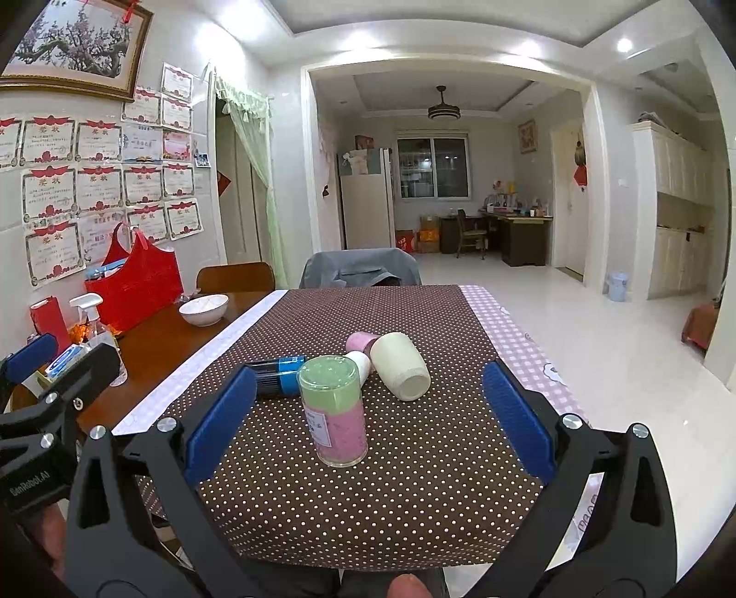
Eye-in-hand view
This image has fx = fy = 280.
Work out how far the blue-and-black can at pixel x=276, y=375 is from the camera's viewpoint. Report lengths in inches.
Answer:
16.1 in
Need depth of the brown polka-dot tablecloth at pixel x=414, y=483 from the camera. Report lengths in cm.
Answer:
26.4 cm
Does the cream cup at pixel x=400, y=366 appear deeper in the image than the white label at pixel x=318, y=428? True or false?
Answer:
true
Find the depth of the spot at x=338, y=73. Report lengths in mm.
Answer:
2258 mm
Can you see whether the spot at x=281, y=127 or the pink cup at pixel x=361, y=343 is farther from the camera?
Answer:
the spot at x=281, y=127
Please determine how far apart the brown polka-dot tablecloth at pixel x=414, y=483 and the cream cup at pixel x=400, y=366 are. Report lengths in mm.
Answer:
178 mm
